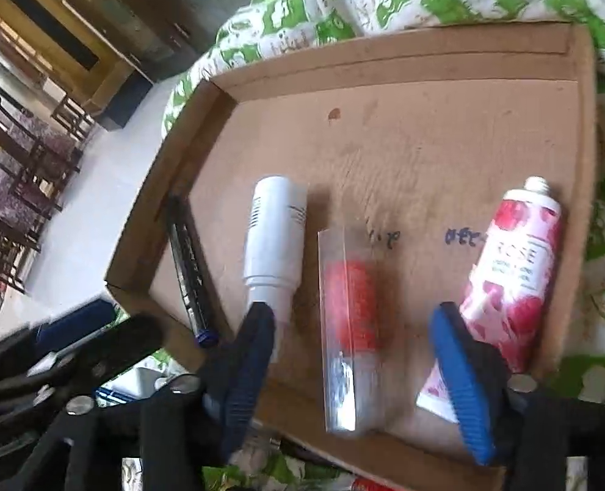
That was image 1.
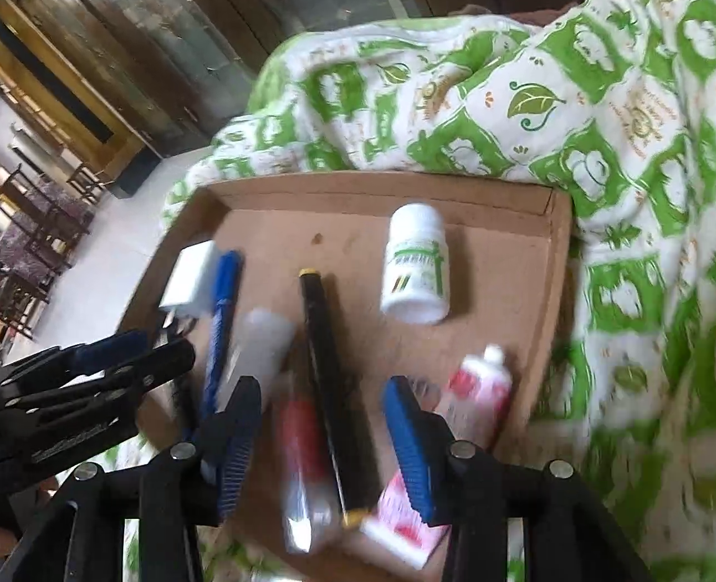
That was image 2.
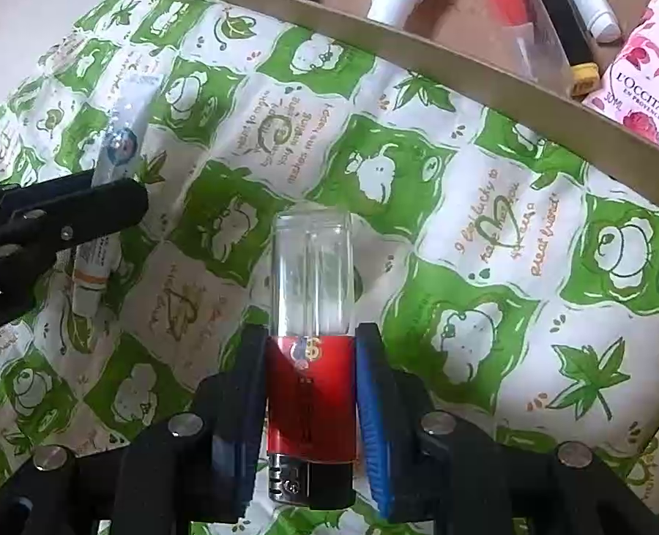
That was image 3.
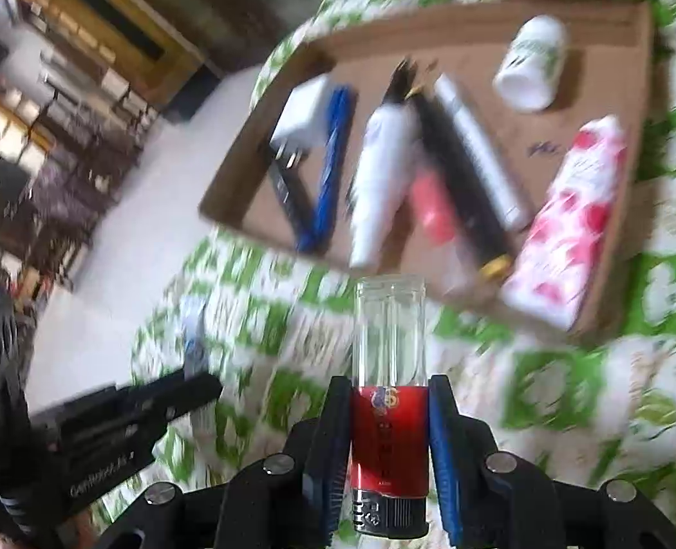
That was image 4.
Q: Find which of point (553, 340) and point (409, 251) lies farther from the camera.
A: point (409, 251)
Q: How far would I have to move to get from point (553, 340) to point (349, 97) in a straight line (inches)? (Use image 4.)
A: 10.6 inches
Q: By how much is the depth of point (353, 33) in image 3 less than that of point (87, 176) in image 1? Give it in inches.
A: 92.1 inches
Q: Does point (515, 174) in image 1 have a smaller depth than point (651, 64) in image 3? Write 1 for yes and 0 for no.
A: 0
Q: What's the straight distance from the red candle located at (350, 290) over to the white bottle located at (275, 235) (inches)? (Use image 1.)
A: 2.1 inches
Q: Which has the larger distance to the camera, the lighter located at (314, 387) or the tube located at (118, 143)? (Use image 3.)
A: the tube
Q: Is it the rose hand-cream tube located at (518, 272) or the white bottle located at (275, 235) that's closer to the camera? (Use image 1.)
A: the rose hand-cream tube
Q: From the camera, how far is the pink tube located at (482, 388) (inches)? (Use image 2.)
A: 5.5 inches
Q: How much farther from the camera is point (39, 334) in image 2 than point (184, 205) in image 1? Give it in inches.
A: 65.3 inches
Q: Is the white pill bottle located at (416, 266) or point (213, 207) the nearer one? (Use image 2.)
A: the white pill bottle located at (416, 266)
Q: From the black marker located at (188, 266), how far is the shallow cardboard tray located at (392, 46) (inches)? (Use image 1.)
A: 8.2 inches
